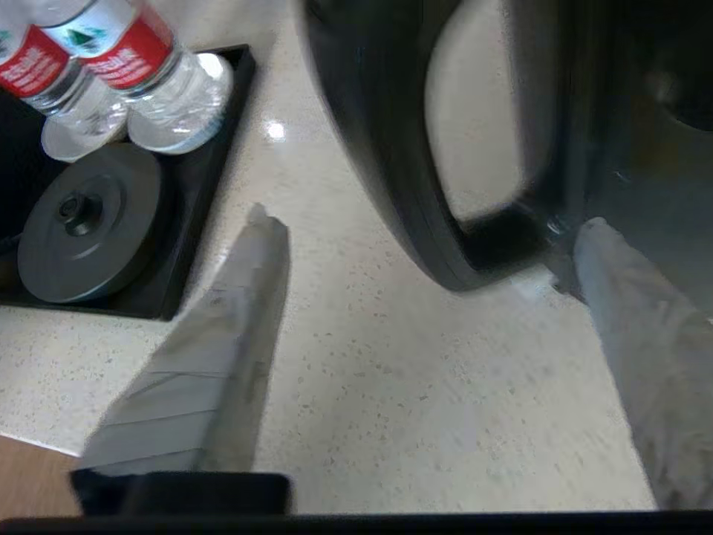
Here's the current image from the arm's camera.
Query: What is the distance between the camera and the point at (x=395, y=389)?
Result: 0.263m from the camera.
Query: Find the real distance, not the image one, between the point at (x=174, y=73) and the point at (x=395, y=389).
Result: Roughly 0.286m in a straight line.
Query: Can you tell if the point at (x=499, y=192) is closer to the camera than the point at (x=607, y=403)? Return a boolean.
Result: False
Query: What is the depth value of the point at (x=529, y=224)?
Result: 0.173m.
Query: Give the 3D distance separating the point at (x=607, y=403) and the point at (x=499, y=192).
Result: Best guess: 0.132m.
